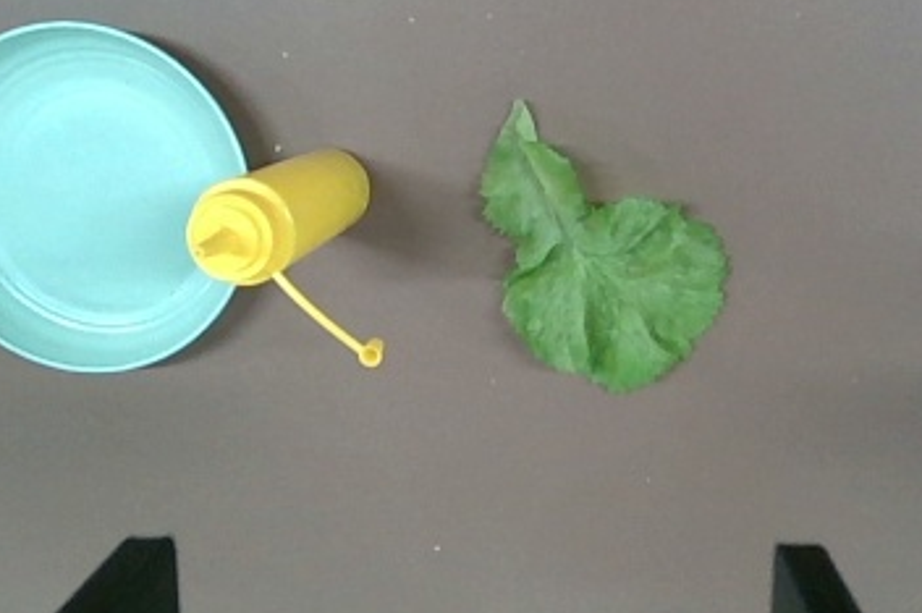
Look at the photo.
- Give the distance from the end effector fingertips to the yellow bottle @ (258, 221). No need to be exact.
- Close to 29 cm.
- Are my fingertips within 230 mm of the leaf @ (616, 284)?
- No.
